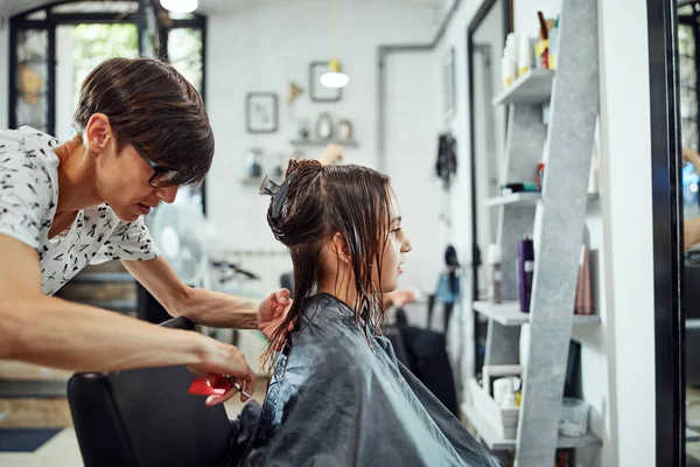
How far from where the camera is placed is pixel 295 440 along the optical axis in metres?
1.13

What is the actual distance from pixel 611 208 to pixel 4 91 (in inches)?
225

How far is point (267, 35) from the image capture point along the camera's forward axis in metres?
5.46

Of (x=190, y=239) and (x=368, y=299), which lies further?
(x=190, y=239)

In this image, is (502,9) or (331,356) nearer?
(331,356)

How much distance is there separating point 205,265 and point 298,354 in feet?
11.6

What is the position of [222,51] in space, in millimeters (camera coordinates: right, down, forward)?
(-1184, -1681, 5480)

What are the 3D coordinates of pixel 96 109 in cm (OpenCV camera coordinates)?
(-48, -24, 112)

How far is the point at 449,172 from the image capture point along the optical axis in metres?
4.55

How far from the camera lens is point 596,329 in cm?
211

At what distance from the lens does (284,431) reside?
44.9 inches

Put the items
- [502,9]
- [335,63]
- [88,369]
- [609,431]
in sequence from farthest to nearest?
[335,63] → [502,9] → [609,431] → [88,369]

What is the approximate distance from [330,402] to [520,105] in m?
1.63

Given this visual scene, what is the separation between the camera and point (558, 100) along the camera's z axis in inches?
75.6

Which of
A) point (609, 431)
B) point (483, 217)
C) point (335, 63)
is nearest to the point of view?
point (609, 431)

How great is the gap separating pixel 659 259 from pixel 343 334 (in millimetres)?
1005

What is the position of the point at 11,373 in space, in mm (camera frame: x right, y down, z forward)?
(-2804, 1154, 4895)

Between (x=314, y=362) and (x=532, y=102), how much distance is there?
5.23ft

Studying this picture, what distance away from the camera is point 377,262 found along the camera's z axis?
4.44 ft

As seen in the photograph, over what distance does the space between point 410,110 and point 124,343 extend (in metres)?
4.77

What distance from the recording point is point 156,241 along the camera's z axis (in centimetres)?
389

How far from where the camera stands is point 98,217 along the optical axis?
56.0 inches

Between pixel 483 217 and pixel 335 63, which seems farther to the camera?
pixel 335 63
